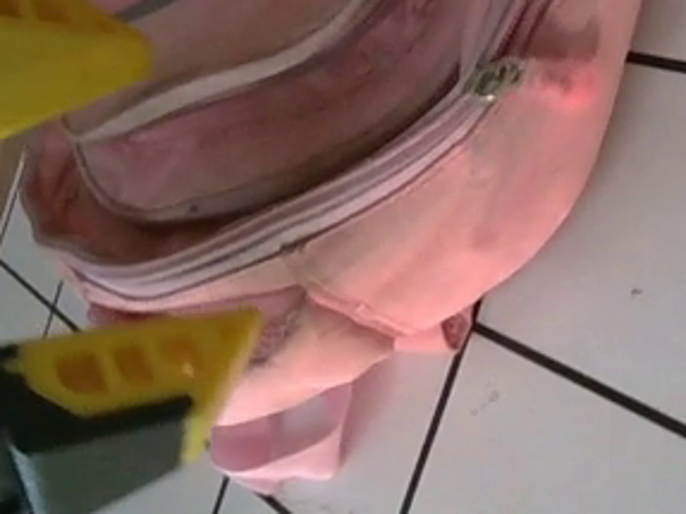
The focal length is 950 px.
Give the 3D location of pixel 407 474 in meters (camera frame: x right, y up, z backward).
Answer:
(0.023, -0.076, -0.333)

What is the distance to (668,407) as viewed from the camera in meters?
0.260

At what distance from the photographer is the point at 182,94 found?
353mm

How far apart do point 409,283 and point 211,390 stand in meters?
0.082

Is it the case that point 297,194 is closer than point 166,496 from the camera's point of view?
Yes

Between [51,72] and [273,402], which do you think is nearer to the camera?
[51,72]

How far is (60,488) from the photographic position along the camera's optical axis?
8.17 inches

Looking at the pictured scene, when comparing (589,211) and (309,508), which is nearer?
(589,211)

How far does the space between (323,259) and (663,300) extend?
0.100 metres

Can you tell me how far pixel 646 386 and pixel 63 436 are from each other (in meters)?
0.158

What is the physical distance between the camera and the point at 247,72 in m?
0.323

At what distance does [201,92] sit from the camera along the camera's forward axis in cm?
34.5

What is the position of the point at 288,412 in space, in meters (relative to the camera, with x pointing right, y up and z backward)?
(-0.019, -0.056, -0.348)

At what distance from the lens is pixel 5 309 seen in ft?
2.007

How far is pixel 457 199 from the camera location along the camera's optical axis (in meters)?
0.259

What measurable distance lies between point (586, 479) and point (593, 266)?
64mm

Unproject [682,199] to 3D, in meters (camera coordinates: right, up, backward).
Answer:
(0.100, 0.017, -0.268)

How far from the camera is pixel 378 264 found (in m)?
0.278

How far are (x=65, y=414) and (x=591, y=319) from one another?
0.512 ft

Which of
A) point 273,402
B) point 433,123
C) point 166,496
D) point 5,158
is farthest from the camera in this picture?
point 5,158

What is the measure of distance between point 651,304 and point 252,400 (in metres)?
0.133

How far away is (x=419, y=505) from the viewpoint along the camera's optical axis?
12.85 inches

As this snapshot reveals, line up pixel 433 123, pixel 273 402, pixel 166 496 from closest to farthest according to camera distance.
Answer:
1. pixel 433 123
2. pixel 273 402
3. pixel 166 496
